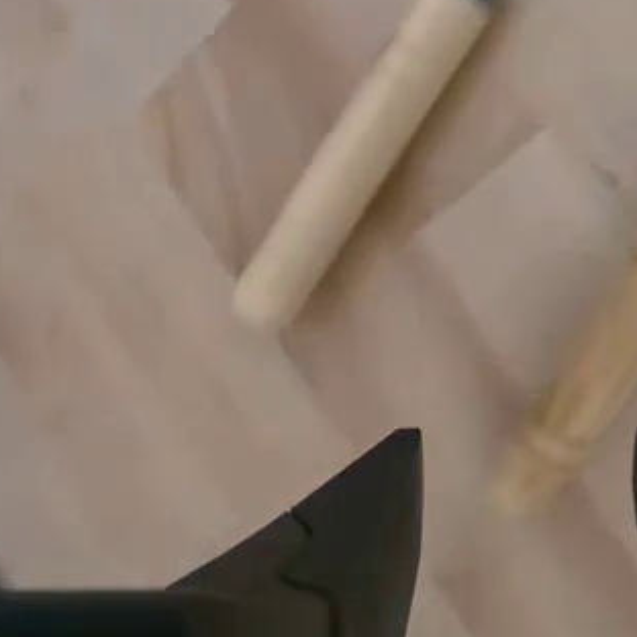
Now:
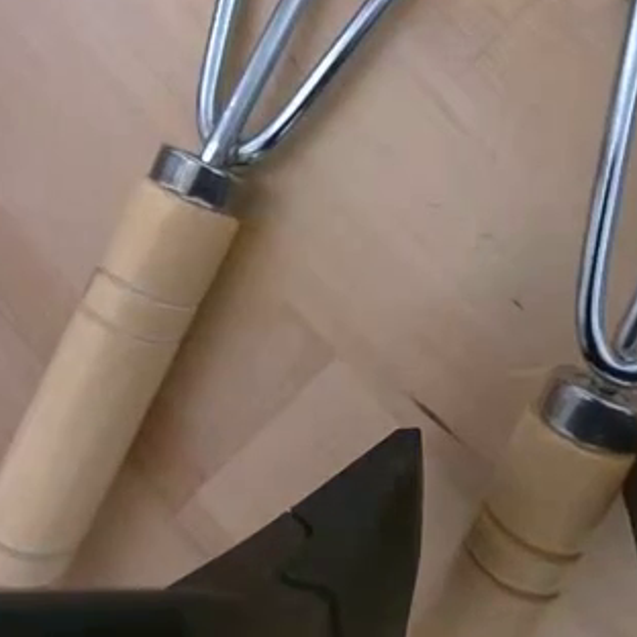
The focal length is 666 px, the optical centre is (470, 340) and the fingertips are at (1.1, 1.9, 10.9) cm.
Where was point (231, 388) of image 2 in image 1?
[461, 150]
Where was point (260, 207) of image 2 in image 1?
[506, 10]
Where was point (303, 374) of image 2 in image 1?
[516, 141]
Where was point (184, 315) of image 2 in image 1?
[443, 79]
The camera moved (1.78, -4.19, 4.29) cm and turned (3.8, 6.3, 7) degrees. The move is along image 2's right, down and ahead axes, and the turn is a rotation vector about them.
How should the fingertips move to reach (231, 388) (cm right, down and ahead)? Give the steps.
Same point in image 1: (461, 150)
Lens distortion: small
With the camera's turn undone = (461, 150) rotated by (-3.8, -6.3, -7) degrees = (368, 202)
Shift in y = 202 - 388 = -186 px
Pixels from centre = 202 - 340 = -138 px
Depth = (focal length · move down - pixels from centre · move ahead) / shift = (666 · (-4.19) - (-138) · 4.29) / (-186) = (-2790.54 - (-592.02)) / (-186) = -2198.52 / (-186) = 11.8 cm
Right of the camera = (x - centre x) · depth / focal length = (231 - 470) · 11.8 / 666 = -4.2 cm
Down from the camera = (y - centre y) · depth / focal length = (388 - 340) · 11.8 / 666 = 0.9 cm
Offset = (right, down, depth) - fingertips = (-4.2, 0.9, 11.8) - (1.1, 1.9, 10.9) = (-5.3, -1.0, 0.9) cm
Between the fingers? no
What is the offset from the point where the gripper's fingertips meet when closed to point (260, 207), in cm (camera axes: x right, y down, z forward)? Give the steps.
Same point in image 1: (506, 10)
Lens distortion: small
With the camera's turn undone = (506, 10) rotated by (-3.8, -6.3, -7) degrees = (396, 65)
Shift in y = 65 - 207 = -142 px
Pixels from centre = 65 - 340 = -275 px
Depth = (focal length · move down - pixels from centre · move ahead) / shift = (666 · (-4.19) - (-275) · 4.29) / (-142) = (-2790.54 - (-1179.75)) / (-142) = -1610.79 / (-142) = 11.3 cm
Right of the camera = (x - centre x) · depth / focal length = (260 - 470) · 11.3 / 666 = -3.6 cm
Down from the camera = (y - centre y) · depth / focal length = (207 - 340) · 11.3 / 666 = -2.3 cm
Offset = (right, down, depth) - fingertips = (-3.6, -2.3, 11.3) - (1.1, 1.9, 10.9) = (-4.7, -4.2, 0.4) cm
Between the fingers? no
